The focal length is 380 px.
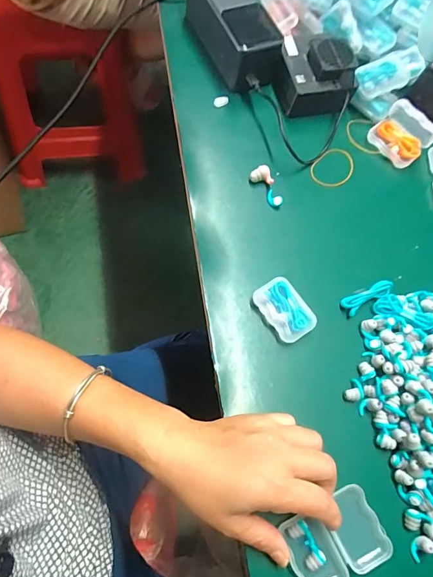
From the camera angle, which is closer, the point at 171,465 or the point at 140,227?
the point at 171,465

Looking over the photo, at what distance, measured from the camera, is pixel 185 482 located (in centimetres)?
24.1

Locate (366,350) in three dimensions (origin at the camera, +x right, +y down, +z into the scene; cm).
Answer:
(13.1, 5.8, 34.3)

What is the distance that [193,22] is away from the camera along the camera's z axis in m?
0.44

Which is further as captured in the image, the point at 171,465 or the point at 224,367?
the point at 224,367

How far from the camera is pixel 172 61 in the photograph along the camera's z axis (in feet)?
1.46

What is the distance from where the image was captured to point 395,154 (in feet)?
1.39

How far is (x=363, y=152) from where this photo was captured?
0.43 m

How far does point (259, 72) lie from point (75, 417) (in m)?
0.38

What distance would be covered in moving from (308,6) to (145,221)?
761mm

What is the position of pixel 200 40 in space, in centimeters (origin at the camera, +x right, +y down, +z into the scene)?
(-2.0, -26.6, 43.2)

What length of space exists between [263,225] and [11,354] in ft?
0.83

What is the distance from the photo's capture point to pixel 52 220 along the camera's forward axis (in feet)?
3.69

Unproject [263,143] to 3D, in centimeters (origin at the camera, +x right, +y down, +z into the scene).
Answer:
(4.5, -14.6, 40.5)

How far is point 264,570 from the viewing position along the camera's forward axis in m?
0.26

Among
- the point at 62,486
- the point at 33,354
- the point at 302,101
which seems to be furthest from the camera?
the point at 302,101

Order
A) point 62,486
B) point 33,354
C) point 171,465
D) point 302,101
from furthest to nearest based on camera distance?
1. point 302,101
2. point 62,486
3. point 33,354
4. point 171,465

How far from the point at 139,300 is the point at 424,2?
2.712 feet

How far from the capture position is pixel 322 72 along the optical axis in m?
0.40

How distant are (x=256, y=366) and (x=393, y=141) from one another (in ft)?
0.93

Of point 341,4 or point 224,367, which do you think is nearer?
point 224,367

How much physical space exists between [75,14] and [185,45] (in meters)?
0.42

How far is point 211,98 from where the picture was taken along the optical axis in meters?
0.42
